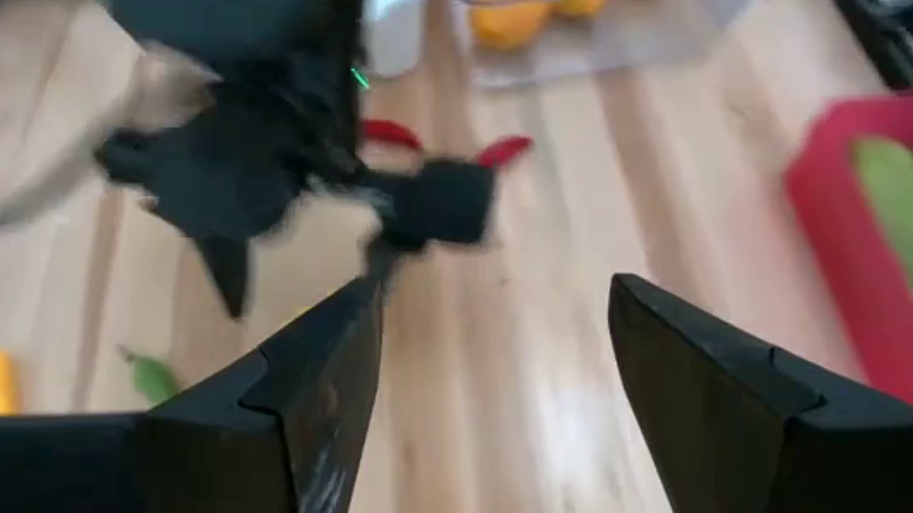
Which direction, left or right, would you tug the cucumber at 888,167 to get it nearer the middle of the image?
left
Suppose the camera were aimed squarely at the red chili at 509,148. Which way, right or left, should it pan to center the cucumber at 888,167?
right
